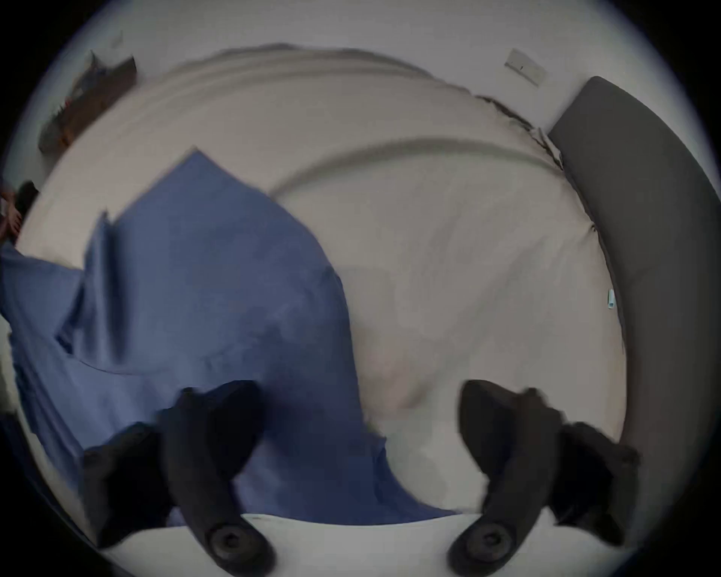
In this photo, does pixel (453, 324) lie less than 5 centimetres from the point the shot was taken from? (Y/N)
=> N.
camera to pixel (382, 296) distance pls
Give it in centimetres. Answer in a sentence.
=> Relative to the camera, pixel (382, 296) sits at a depth of 12.4 centimetres.
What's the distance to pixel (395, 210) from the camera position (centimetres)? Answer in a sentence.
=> The distance from the camera to pixel (395, 210) comes out to 15.0 centimetres.
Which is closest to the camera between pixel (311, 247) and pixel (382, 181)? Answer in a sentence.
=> Depth-wise, of pixel (311, 247) and pixel (382, 181), the nearer is pixel (311, 247).
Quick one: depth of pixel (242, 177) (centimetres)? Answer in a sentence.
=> By my estimate, pixel (242, 177) is 13.4 centimetres from the camera.
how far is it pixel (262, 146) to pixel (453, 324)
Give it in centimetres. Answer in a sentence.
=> The segment joining pixel (262, 146) and pixel (453, 324) has a length of 21.0 centimetres.
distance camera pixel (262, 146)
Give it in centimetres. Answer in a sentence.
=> From the lens, pixel (262, 146) is about 15.0 centimetres away.
